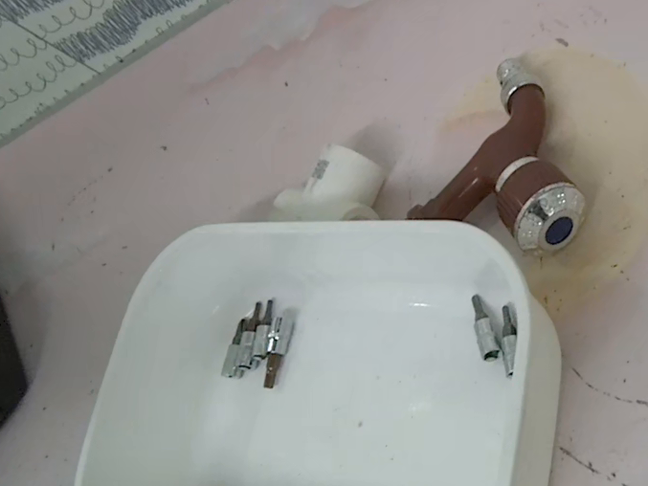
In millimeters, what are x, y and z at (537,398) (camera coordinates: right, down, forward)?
(82, 57, 239)

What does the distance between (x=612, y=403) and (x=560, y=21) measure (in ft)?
0.674

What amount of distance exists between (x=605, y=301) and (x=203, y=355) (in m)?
0.244

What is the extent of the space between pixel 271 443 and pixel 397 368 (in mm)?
88

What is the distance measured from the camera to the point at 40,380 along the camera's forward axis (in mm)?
562

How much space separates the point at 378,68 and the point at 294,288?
5.72 inches

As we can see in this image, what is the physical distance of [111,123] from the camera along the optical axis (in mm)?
628

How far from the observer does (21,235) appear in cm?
65.7

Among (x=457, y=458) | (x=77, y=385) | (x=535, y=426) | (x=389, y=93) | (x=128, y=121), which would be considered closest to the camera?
(x=535, y=426)

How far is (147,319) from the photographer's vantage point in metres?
0.400

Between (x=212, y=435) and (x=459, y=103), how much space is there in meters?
0.233

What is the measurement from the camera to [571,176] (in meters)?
0.312

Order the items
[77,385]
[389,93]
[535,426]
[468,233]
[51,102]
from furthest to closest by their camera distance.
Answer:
[51,102], [77,385], [389,93], [468,233], [535,426]

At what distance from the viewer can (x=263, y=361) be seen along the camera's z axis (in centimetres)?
41.1

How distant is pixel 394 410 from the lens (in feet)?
1.098

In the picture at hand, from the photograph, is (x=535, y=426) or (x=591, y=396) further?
(x=591, y=396)

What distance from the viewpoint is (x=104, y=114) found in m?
0.641

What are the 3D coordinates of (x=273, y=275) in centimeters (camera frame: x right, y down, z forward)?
(-2.4, 1.8, 40.1)

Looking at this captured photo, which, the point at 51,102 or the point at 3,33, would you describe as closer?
the point at 3,33

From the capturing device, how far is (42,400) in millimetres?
552

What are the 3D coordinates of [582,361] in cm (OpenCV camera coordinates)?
(11.7, 5.1, 27.6)

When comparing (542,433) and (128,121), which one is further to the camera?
(128,121)

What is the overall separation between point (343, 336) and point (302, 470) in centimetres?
7.0
